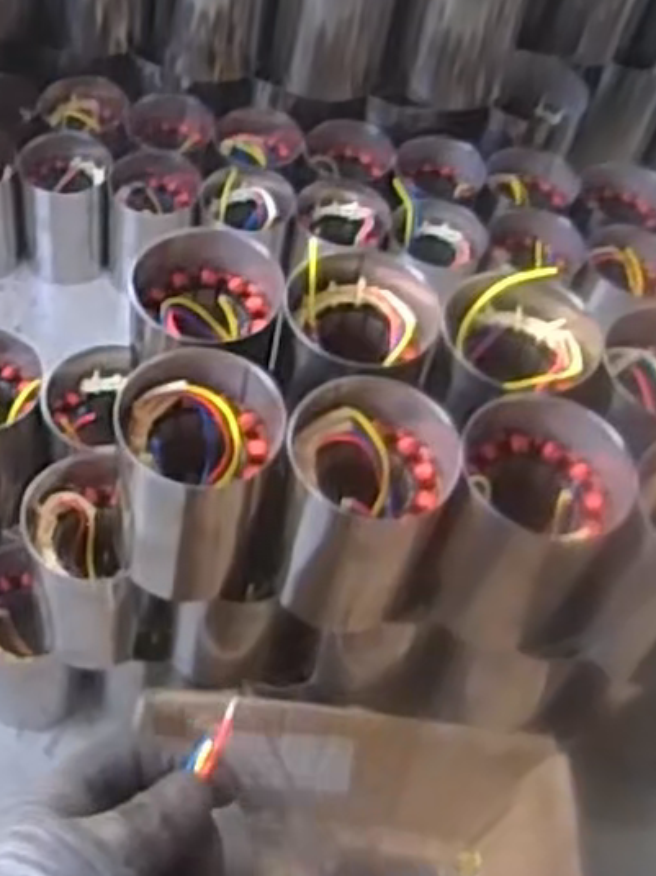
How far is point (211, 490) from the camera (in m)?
0.632
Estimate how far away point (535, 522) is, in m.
0.635
